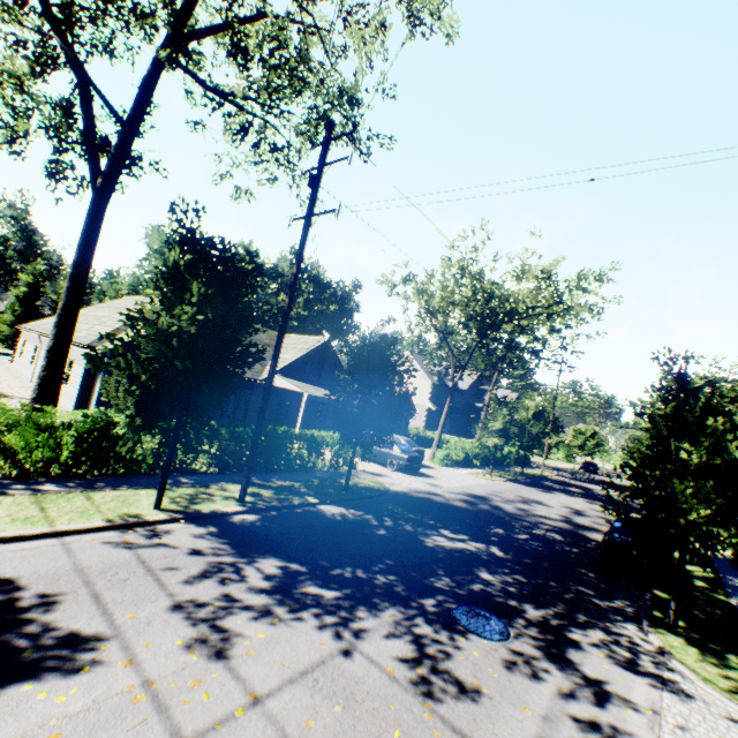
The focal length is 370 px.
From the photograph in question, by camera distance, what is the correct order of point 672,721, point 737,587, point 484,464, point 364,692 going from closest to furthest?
point 364,692 < point 672,721 < point 737,587 < point 484,464

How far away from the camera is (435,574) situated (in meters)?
9.02

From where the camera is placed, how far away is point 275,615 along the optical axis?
20.3 feet

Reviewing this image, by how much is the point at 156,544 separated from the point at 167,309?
485 cm

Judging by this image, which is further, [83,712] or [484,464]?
[484,464]

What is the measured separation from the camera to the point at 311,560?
8375 millimetres

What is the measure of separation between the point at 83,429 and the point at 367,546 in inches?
325

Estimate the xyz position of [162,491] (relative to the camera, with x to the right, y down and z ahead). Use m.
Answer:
(-5.10, 3.03, 9.09)

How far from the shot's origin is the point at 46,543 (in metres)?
6.84

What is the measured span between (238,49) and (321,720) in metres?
16.7

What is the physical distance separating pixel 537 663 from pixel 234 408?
21992 millimetres

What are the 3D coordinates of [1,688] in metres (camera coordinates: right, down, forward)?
(-3.94, 3.44, 3.96)

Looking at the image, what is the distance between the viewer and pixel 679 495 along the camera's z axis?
8.31 metres

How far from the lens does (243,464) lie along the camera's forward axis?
1366cm

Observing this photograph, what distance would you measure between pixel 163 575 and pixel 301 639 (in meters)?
2.82

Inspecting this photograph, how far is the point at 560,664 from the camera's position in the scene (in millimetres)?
6520

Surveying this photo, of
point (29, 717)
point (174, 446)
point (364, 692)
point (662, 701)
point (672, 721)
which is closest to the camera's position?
point (29, 717)

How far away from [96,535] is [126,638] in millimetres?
3349

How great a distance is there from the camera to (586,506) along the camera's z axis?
939 inches

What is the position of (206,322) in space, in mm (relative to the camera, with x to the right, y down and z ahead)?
(-3650, -1052, 8312)

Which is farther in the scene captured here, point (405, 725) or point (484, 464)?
point (484, 464)

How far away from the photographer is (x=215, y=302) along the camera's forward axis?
805 cm
